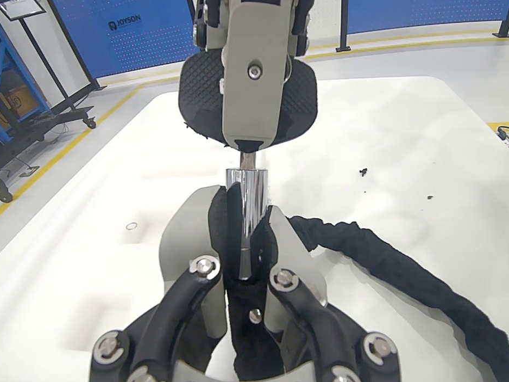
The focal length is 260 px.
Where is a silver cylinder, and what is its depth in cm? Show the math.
Pixel: (246, 185)
Opposite edges: (228, 216), (263, 216)
Size in the image = 263 - 228 = 35 px
Actual size ≈ 1.6 cm
Depth = focal length × actual size / size in the image = 260 × 1.6 / 35 = 11.9 cm
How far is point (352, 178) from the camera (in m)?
0.300
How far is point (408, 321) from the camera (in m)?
0.177
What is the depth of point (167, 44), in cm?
278.5
